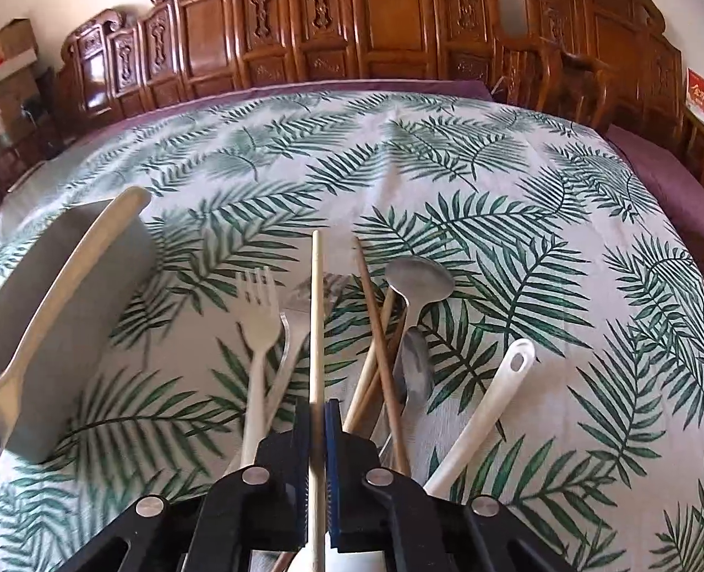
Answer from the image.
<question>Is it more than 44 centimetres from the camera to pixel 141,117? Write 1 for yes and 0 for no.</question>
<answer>1</answer>
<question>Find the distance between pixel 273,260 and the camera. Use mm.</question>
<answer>228 millimetres</answer>
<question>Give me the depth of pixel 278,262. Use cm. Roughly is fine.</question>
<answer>23 centimetres</answer>
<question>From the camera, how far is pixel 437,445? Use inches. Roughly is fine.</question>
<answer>5 inches</answer>
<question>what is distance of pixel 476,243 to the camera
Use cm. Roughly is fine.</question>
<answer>23 centimetres</answer>
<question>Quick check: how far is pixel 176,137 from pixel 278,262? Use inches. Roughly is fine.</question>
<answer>15 inches</answer>
